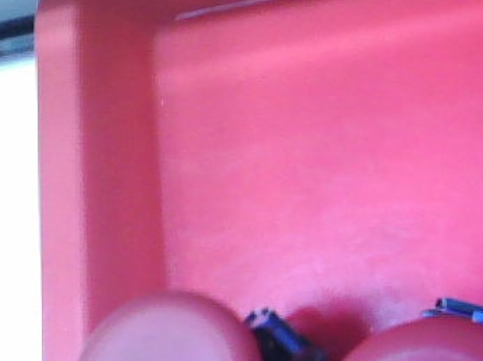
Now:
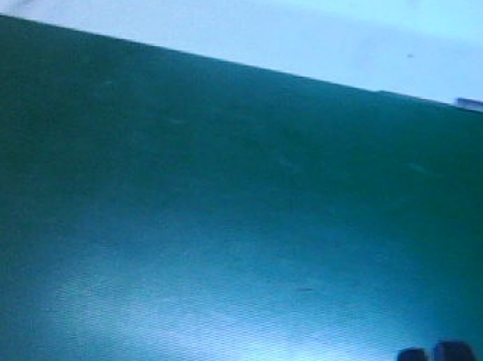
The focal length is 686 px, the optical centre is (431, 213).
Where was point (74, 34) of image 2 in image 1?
out of view
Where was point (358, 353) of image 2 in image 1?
out of view
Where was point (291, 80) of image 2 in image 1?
out of view
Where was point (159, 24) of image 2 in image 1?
out of view
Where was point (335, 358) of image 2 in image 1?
out of view
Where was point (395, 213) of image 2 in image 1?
out of view
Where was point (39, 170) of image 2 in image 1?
out of view
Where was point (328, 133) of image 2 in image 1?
out of view
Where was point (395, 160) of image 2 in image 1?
out of view
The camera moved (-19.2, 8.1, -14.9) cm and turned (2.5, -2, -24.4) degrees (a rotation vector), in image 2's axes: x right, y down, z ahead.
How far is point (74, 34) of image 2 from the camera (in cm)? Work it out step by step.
Same point in image 1: out of view, so can't triangulate
Depth by eye ≈ 29.5 cm
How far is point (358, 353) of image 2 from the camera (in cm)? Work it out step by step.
Same point in image 1: out of view, so can't triangulate
Depth by eye ≈ 25.6 cm
